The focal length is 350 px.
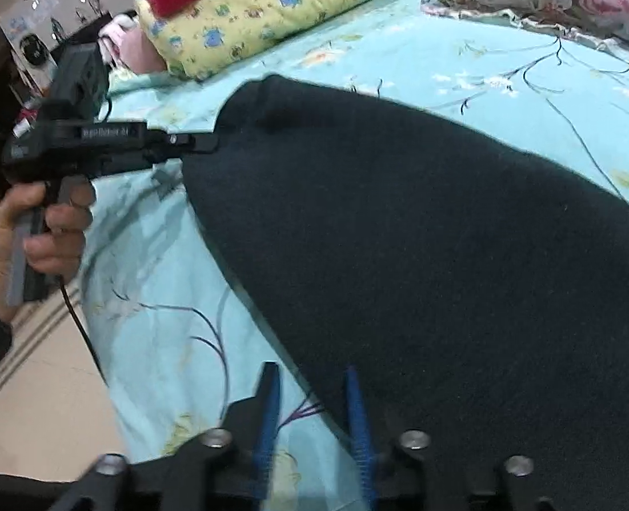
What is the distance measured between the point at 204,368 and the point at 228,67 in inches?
19.10

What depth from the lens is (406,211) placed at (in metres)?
0.157

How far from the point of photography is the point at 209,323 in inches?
7.01

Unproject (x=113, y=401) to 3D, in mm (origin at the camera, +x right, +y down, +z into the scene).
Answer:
(-125, 88, 178)

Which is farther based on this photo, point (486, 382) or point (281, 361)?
point (281, 361)

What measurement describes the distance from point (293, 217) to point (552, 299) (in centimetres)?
13.0

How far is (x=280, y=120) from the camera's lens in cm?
24.3

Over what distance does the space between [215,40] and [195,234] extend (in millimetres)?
386

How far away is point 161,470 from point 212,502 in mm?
18

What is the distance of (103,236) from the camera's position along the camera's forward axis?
0.298 metres

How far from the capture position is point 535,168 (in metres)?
0.137

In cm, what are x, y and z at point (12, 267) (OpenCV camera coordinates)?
(-24.0, 0.4, 20.2)

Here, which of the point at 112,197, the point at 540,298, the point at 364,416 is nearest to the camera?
the point at 364,416

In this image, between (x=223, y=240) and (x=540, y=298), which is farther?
(x=223, y=240)

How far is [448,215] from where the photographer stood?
145mm

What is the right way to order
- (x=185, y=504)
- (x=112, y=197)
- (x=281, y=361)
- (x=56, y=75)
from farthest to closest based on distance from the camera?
(x=112, y=197) → (x=56, y=75) → (x=281, y=361) → (x=185, y=504)

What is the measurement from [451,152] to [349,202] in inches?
2.26

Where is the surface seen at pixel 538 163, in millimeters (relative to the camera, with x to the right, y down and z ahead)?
(106, -46, 139)

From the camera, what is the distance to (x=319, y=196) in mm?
186

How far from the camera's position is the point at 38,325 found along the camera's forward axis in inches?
65.36

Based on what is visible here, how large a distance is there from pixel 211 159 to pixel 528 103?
0.251m

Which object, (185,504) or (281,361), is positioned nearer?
(185,504)

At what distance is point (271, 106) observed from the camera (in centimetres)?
24.9
